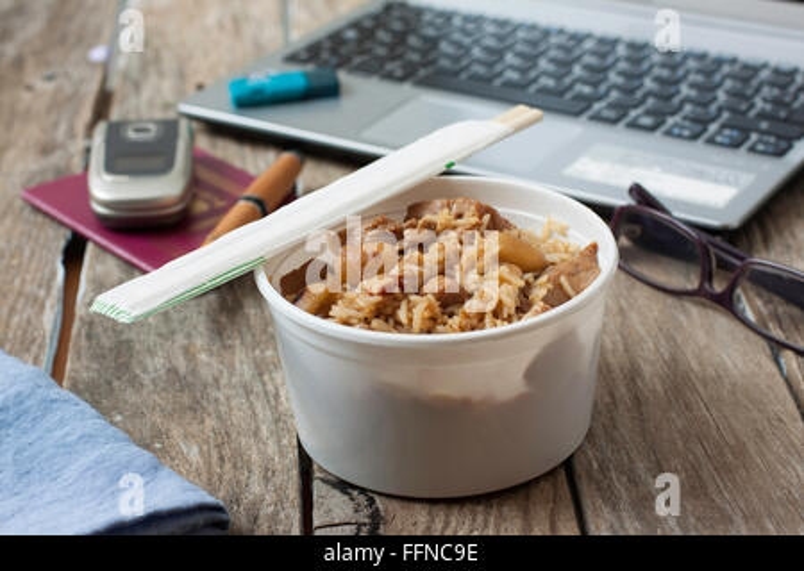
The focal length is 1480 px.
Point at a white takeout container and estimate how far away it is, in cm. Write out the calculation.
Pixel: (449, 377)
Edge pixels: (299, 434), (603, 309)
Size in pixels = √((603 - 299)² + (434 - 309)²) = 329 px
Actual size ≈ 11.3 cm
Distance = focal length · actual size / size in pixels = 1480 · 11.3 / 329 = 50.8 cm
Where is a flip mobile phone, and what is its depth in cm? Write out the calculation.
Pixel: (142, 172)
Edge pixels: (111, 227), (170, 120)
Size in pixels = √((170 - 111)² + (227 - 120)²) = 122 px
Actual size ≈ 5.7 cm
Distance = focal length · actual size / size in pixels = 1480 · 5.7 / 122 = 69.1 cm
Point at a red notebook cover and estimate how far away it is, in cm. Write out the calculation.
Pixel: (150, 239)
Edge pixels: (25, 200), (242, 193)
Size in pixels = √((242 - 25)² + (200 - 193)²) = 217 px
Actual size ≈ 10.3 cm
Distance = focal length · actual size / size in pixels = 1480 · 10.3 / 217 = 70.2 cm
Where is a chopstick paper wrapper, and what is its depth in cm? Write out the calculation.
Pixel: (306, 216)
Edge pixels: (92, 309), (535, 109)
Size in pixels = √((535 - 92)² + (309 - 109)²) = 486 px
Actual size ≈ 17.3 cm
Distance = focal length · actual size / size in pixels = 1480 · 17.3 / 486 = 52.7 cm
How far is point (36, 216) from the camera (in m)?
0.717
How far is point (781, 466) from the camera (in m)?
0.531
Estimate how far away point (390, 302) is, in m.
0.513
